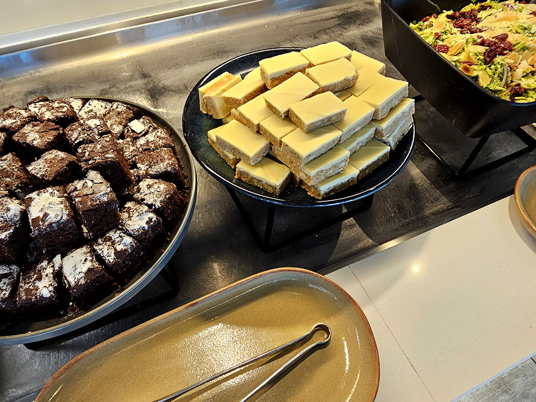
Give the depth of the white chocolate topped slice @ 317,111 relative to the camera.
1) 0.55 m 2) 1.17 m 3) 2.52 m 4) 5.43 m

1

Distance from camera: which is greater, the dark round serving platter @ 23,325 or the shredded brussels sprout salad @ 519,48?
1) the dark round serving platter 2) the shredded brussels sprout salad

2

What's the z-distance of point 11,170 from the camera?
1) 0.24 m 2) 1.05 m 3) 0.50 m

3

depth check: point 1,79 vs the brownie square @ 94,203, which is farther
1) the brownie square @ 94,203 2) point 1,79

2

